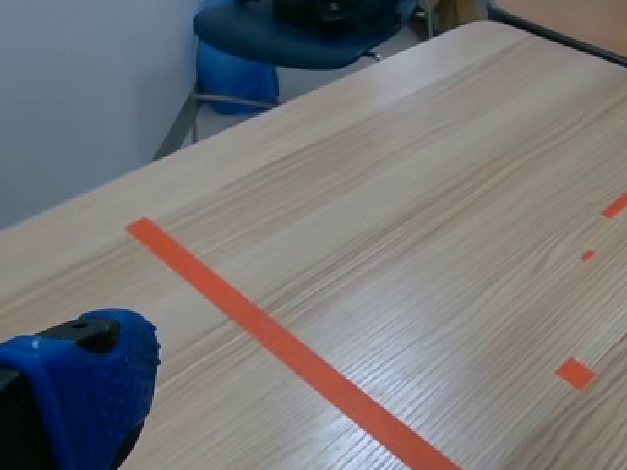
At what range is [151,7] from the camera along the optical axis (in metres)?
1.62

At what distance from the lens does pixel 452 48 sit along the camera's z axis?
0.76m

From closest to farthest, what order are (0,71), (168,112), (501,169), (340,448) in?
(340,448) → (501,169) → (0,71) → (168,112)

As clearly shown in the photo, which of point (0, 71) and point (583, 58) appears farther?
point (0, 71)

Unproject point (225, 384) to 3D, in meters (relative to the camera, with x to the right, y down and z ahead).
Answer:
(-0.053, 0.091, 0.401)

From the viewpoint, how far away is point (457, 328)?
1.407 ft

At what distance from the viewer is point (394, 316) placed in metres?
0.44

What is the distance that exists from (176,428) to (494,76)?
1.653 feet

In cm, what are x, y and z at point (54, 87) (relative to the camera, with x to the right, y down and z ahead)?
(-48.7, -27.6, 134.2)

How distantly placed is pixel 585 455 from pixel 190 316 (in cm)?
26.2

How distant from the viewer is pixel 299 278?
47.3 cm

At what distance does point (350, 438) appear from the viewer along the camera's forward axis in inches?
14.41

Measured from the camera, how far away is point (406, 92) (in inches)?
26.73

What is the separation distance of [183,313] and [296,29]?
1293 mm

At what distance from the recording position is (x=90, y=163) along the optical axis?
1483 mm

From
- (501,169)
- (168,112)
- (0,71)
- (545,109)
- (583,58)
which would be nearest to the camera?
(501,169)

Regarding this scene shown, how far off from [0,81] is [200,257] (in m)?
0.89

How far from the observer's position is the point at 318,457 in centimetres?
35.8

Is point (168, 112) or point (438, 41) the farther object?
point (168, 112)

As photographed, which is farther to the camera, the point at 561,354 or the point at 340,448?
the point at 561,354

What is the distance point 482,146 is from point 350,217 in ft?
0.52

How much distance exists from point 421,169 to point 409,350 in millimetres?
207

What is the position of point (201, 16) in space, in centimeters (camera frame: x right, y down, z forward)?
(-26.2, -51.8, 168.1)
